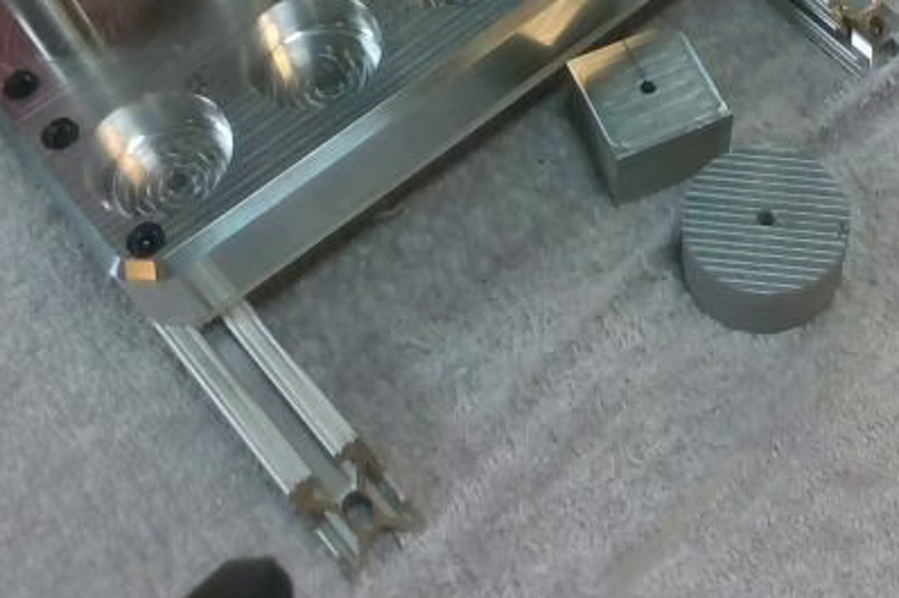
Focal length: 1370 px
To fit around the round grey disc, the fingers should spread 4.7 cm.
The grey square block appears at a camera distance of 41.6 cm.
